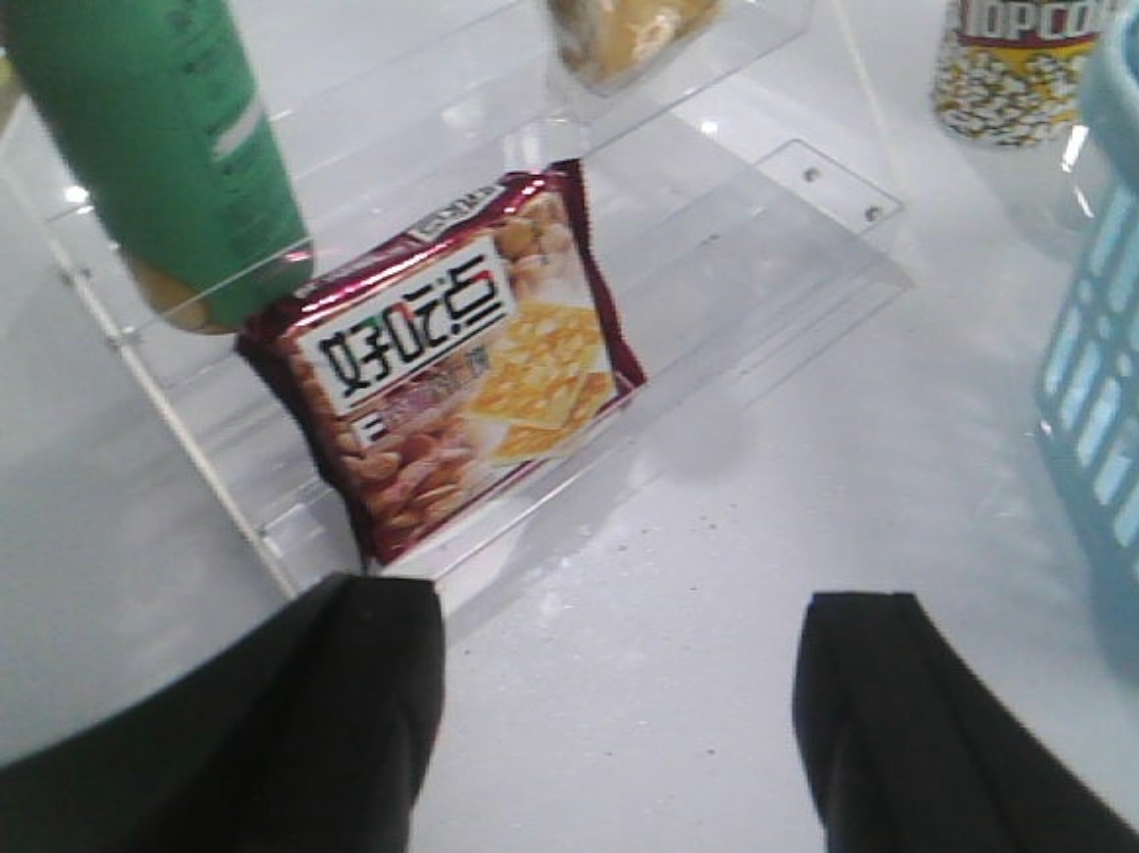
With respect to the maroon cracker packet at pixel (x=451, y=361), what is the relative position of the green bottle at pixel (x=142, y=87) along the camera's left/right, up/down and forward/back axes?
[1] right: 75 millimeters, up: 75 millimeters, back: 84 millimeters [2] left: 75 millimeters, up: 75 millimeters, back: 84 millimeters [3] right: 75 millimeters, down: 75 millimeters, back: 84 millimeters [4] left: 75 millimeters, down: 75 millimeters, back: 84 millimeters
[2]
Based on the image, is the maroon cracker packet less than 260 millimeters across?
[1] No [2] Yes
[2]
